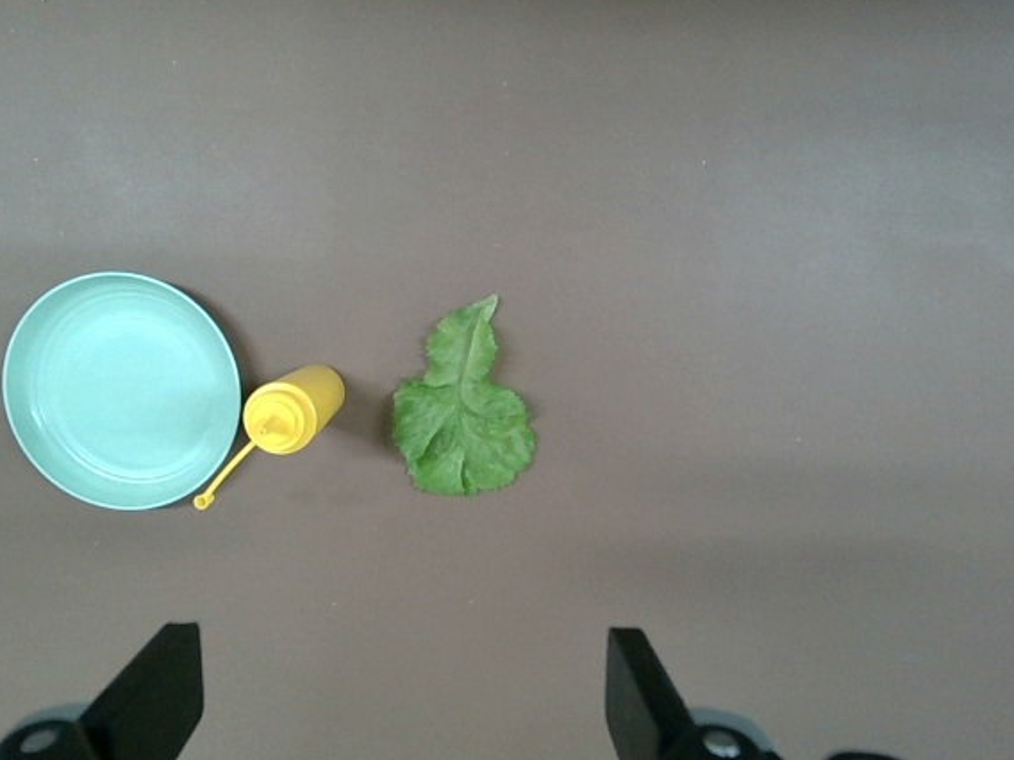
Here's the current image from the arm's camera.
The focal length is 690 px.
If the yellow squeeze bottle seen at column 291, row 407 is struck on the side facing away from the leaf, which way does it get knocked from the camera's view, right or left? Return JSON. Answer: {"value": "right"}
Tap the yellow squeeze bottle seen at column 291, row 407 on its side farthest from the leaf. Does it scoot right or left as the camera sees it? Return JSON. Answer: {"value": "right"}
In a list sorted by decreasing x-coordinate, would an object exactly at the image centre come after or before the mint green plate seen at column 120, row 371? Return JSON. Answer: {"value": "before"}
